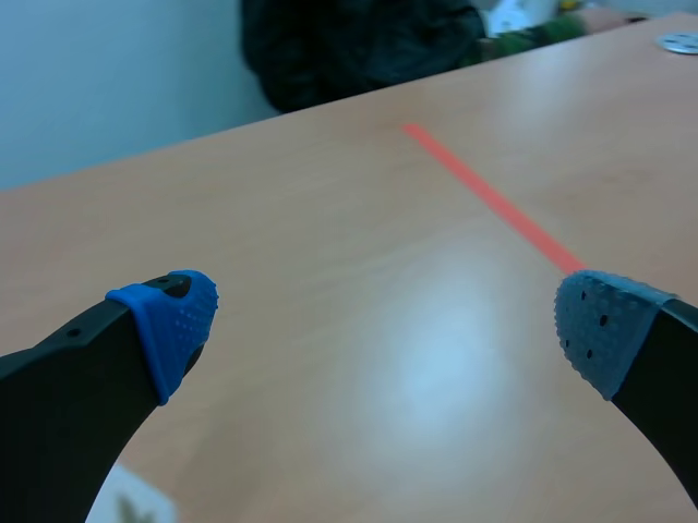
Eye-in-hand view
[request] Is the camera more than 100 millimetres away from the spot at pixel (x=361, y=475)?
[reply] Yes.
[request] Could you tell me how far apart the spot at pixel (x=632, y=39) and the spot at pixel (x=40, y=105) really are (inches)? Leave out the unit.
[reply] 39.7
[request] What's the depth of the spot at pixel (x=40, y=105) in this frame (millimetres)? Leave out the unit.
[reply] 824
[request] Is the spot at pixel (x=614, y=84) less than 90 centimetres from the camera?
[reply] Yes.
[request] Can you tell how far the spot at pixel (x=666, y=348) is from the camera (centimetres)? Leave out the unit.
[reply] 7.8
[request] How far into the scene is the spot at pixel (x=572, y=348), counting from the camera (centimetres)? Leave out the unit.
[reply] 10.4
